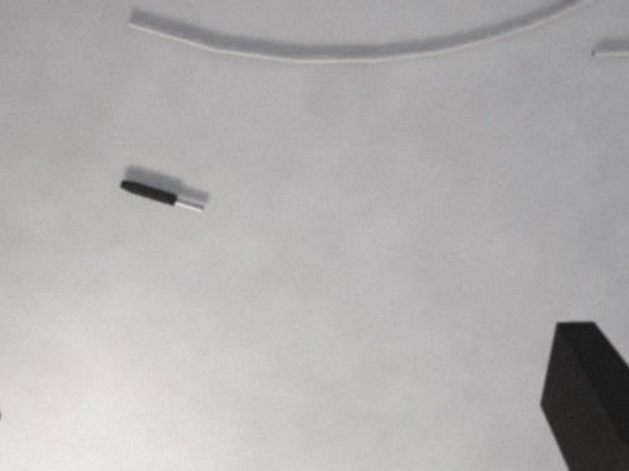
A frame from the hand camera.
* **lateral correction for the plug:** 9 centimetres to the left.
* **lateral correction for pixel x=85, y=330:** 17 centimetres to the left.
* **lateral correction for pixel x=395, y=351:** 6 centimetres to the right.
